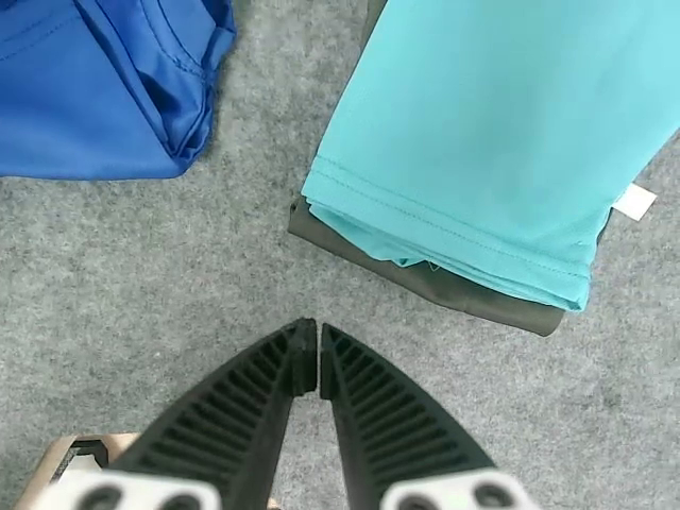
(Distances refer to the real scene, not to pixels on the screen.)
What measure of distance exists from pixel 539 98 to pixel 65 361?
0.871 ft

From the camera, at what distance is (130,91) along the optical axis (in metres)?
0.215

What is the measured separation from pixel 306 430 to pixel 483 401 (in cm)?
11.1

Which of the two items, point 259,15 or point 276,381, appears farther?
point 259,15

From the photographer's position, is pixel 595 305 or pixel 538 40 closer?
pixel 538 40

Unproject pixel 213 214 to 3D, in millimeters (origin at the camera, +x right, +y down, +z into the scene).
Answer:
(-72, -22, 253)

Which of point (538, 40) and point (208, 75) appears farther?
point (208, 75)

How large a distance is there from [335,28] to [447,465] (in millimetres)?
229

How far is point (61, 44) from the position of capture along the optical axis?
209 mm

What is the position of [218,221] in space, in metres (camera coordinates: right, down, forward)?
(-0.070, -0.018, 0.254)

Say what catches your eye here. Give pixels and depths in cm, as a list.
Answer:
- teal shirt (499,138): 21.6 cm
- small white tag (638,201): 22.1 cm
- dark shirt (478,304): 25.4 cm

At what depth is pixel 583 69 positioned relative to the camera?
20.8cm

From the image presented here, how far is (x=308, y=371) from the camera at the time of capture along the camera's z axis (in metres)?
0.126

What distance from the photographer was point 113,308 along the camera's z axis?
251 millimetres

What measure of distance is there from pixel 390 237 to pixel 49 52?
0.171m

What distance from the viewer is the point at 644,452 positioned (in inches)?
12.78

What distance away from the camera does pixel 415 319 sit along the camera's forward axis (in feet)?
0.926

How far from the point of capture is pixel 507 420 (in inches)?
11.98
